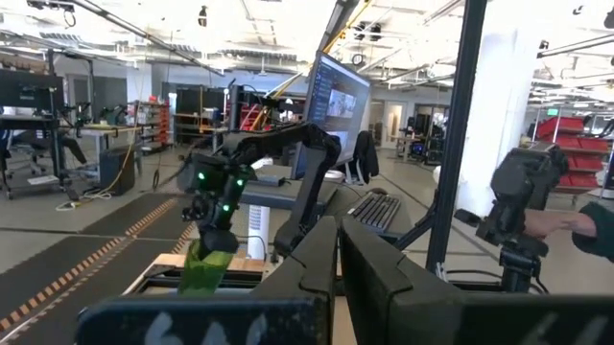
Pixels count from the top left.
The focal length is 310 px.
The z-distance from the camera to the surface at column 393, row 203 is 1320 mm.
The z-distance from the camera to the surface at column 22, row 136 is 3644 mm.
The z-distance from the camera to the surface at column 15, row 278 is 2125 mm.
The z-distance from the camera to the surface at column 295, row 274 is 66 mm.
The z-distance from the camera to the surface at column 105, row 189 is 3958 mm.
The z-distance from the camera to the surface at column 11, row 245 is 2519 mm.
